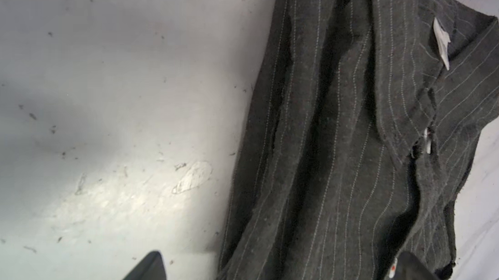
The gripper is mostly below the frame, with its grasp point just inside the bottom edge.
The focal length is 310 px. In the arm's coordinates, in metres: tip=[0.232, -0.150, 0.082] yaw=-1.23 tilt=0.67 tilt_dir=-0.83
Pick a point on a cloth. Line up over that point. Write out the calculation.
Cloth: at (329, 172)
Where the gripper would land: (196, 182)
Offset right in the image ≈ 0.044 m
Offset up in the image ≈ 0.010 m
Image right, in the arm's axes = (cos(yaw), sin(yaw)) = (cos(-1.23), sin(-1.23)) = (0.334, -0.942)
Image up, in the arm's axes = (-sin(yaw), cos(yaw)) = (0.942, 0.334)
Move = offset right × image right + offset up × image up = 0.044 × (0.334, -0.942) + 0.010 × (0.942, 0.334) = (0.024, -0.038) m
Goal = tip + move = (0.232, -0.150) + (0.024, -0.038) = (0.256, -0.188) m
Distance to move = √(0.024² + (-0.038)²) = 0.045 m
Lined up before the move (within 0.02 m)? 0.045 ≥ 0.02, so no
